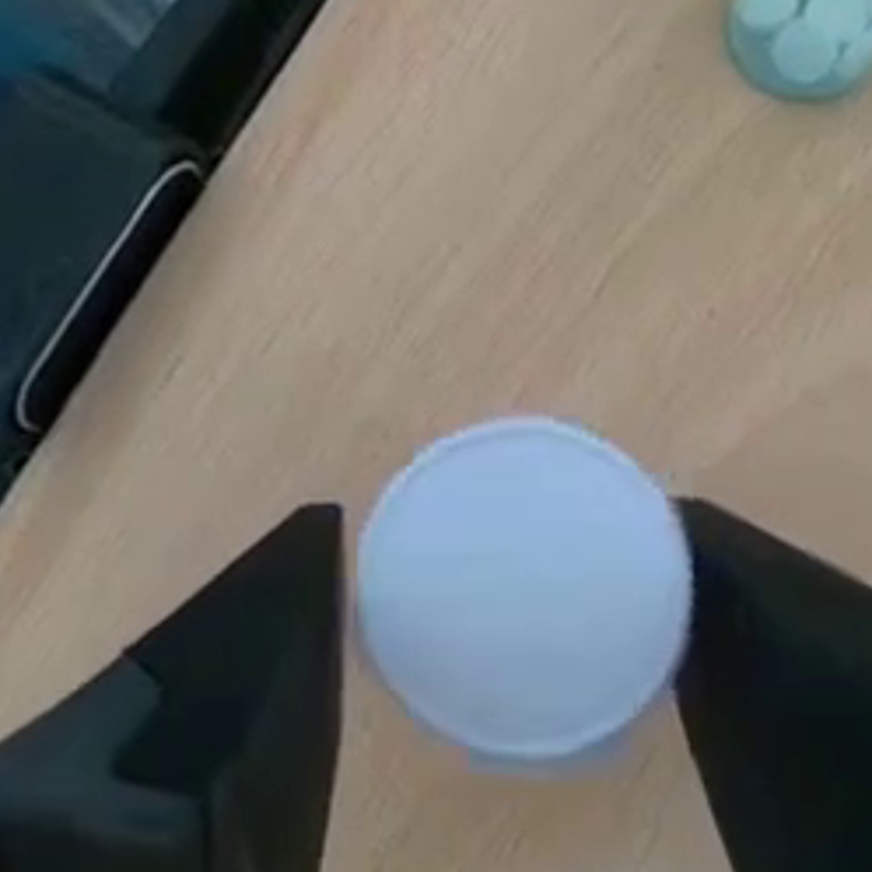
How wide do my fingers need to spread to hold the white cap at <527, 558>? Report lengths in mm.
About 25 millimeters, judging by the image.
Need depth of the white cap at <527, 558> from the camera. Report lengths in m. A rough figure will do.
It's roughly 0.08 meters from the lens.
